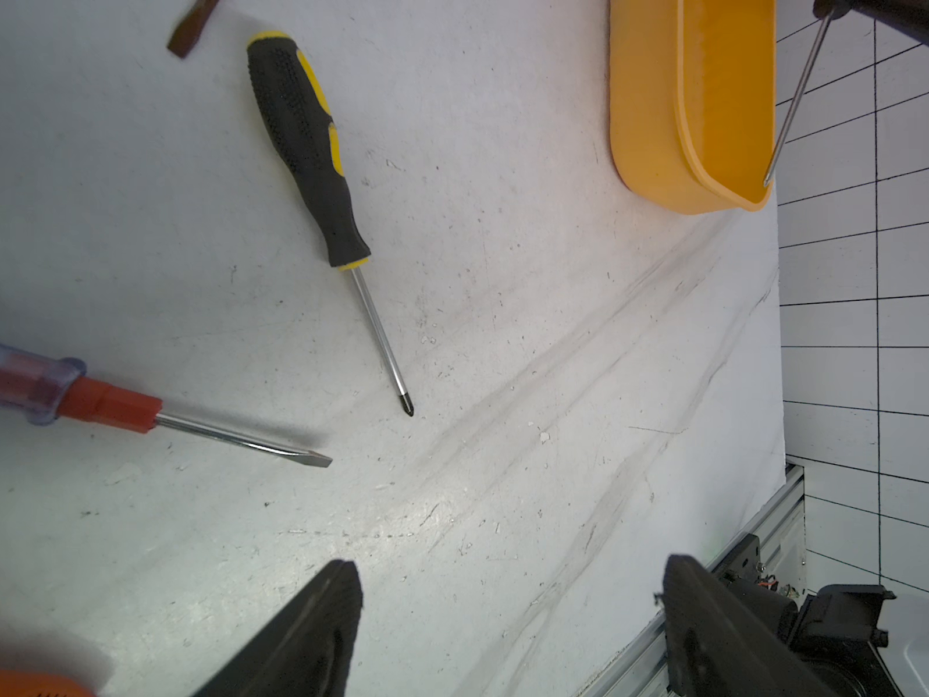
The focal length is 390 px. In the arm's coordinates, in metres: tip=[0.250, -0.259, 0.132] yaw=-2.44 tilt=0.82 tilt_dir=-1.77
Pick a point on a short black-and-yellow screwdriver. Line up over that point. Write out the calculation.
Short black-and-yellow screwdriver: at (309, 152)
Going straight down, the gripper lands at: (339, 467)
Error right in the picture ≈ -0.020 m
Error up in the picture ≈ 0.123 m
Picture right, in the arm's axes = (cos(yaw), sin(yaw)) = (cos(-2.44), sin(-2.44)) = (-0.764, -0.645)
Picture up, in the arm's axes = (-sin(yaw), cos(yaw)) = (0.645, -0.764)
Move = error right · picture right + error up · picture up = -0.020 · (-0.764, -0.645) + 0.123 · (0.645, -0.764) = (0.095, -0.081) m
Goal = tip + move = (0.250, -0.259) + (0.095, -0.081) = (0.345, -0.340) m
Distance to move = √(0.095² + (-0.081)²) = 0.125 m
Lined up to begin with (within 0.02 m)? 0.125 ≥ 0.02, so no
